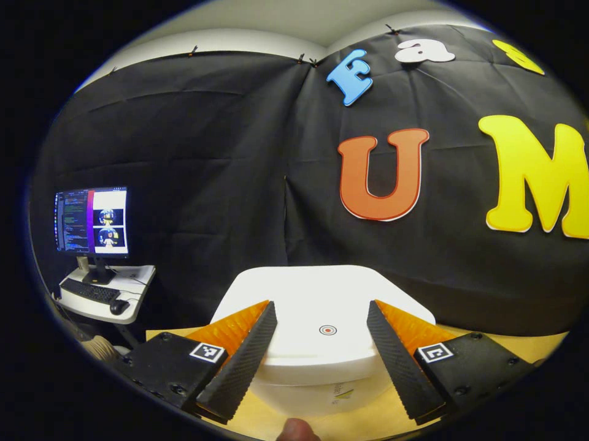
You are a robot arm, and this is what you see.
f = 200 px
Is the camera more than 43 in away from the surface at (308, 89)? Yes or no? No.
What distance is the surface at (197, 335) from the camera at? 3.4 in.
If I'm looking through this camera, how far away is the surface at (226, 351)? 2.8 in.
